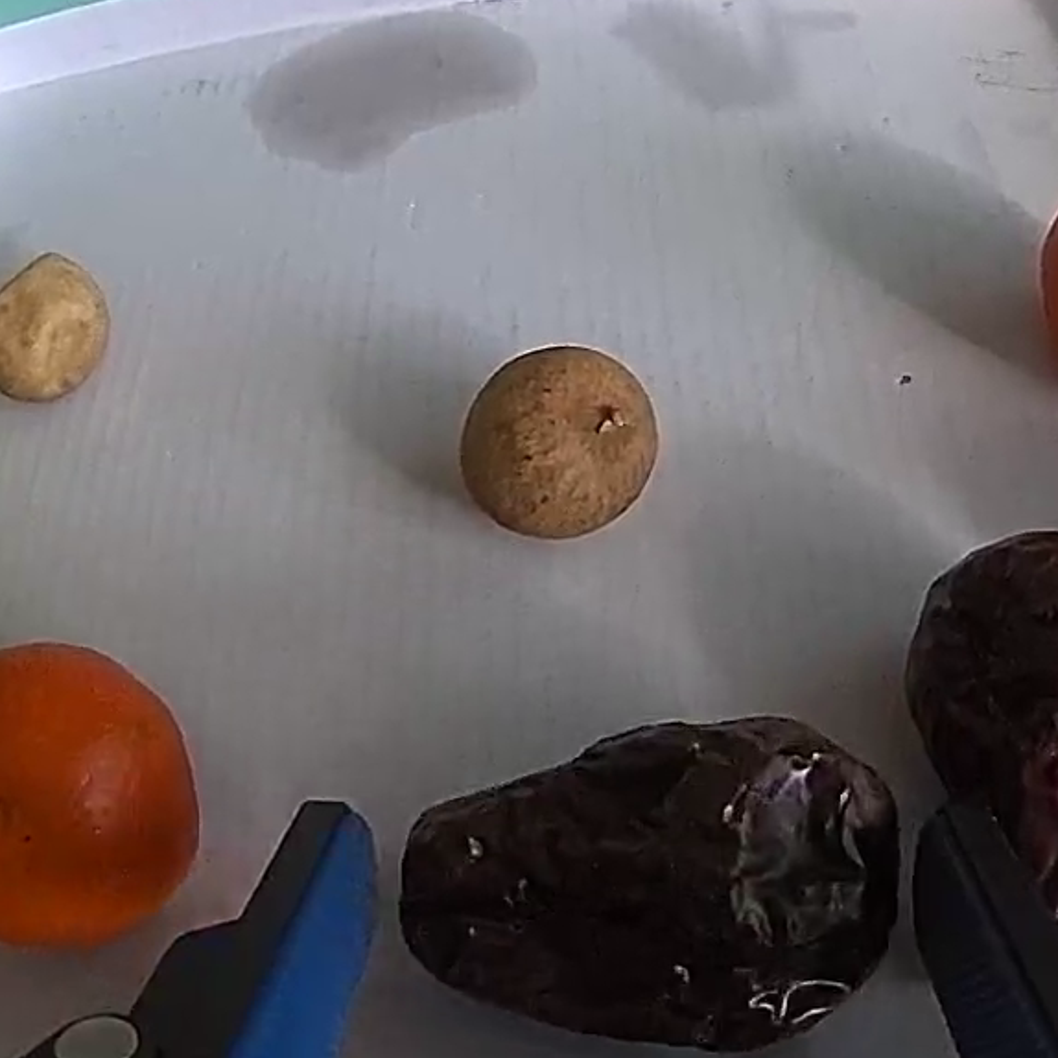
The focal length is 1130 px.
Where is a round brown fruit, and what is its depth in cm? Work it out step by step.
Pixel: (553, 454)
Endpoints: (516, 531), (604, 354)
Apparent size = √((604 - 516)² + (531 - 354)²) = 198 px
True size ≈ 2.6 cm
Depth = focal length · true size / apparent size = 1130 · 2.6 / 198 = 14.8 cm
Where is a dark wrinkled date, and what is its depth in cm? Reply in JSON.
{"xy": [1046, 670], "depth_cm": 11.8}
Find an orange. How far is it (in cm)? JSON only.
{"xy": [52, 811], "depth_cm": 11.4}
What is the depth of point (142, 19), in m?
0.22
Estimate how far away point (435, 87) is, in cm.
21.2
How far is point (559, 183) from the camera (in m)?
0.20
